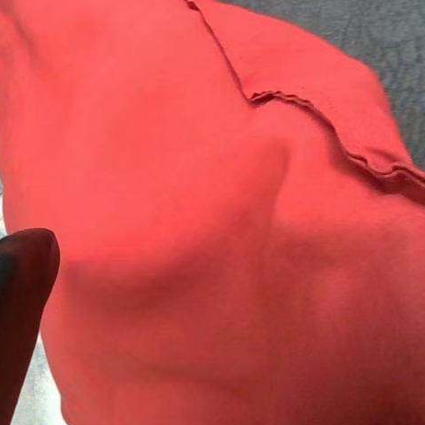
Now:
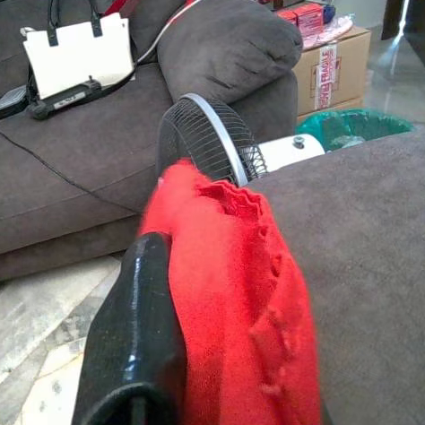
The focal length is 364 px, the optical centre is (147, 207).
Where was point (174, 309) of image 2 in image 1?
on the gripper
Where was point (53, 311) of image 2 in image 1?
out of view
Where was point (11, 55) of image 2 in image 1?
out of view
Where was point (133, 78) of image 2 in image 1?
out of view
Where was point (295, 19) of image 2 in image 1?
out of view
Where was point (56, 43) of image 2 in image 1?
out of view
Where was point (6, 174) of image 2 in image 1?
out of view
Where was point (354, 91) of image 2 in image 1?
out of view
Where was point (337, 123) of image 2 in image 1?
out of view
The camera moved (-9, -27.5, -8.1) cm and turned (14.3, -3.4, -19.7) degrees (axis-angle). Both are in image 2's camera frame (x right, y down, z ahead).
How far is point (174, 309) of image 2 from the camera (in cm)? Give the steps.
In image 1: it moves with the camera, so can't triangulate
Depth ~ 6.2 cm
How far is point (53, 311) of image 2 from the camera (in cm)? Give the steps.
In image 1: out of view, so can't triangulate
Depth ~ 102.8 cm
